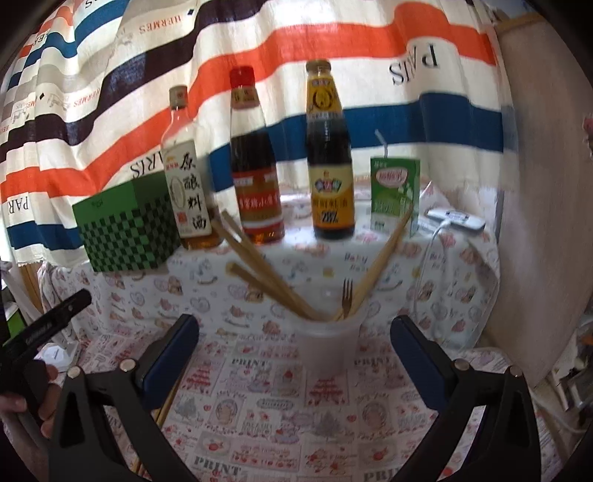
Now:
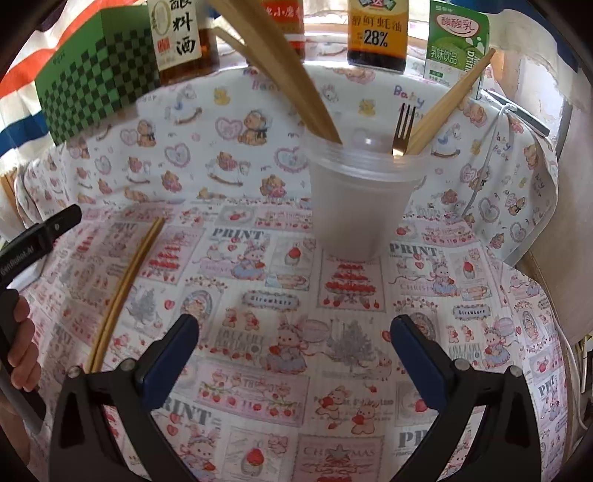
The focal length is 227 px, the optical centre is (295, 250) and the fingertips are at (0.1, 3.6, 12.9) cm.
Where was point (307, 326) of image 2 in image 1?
[298, 417]
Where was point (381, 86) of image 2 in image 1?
[335, 257]
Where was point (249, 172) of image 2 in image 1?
[253, 319]
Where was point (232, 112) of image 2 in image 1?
[239, 281]
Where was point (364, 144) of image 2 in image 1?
[325, 299]
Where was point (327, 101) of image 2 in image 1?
[300, 274]
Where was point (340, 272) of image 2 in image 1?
[318, 384]
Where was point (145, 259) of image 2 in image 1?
[183, 377]
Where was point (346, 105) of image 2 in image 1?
[314, 272]
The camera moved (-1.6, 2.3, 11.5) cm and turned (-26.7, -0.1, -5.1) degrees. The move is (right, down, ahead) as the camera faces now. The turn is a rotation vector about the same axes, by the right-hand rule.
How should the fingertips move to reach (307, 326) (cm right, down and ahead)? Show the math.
In image 1: (298, 417)
Lens distortion: too large to triangulate
Depth by eye ≈ 15.4 cm
Right of the camera ≈ 0.9 cm
Down from the camera ≈ 5.4 cm
From the fingertips = (right, down, depth) - fingertips = (0.9, 5.4, 15.4) - (0.1, 3.6, 12.9) = (0.8, 1.8, 2.5) cm
Would the fingertips close on that exact spot? no
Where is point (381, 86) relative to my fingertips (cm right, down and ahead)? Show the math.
In image 1: (335, 257)
Lens distortion: too large to triangulate
Depth by eye ≈ 14.5 cm
Right of the camera ≈ 7.4 cm
Down from the camera ≈ -13.9 cm
From the fingertips = (right, down, depth) - fingertips = (7.4, -13.9, 14.5) - (0.1, 3.6, 12.9) = (7.3, -17.5, 1.6) cm
Would the fingertips close on that exact spot? no
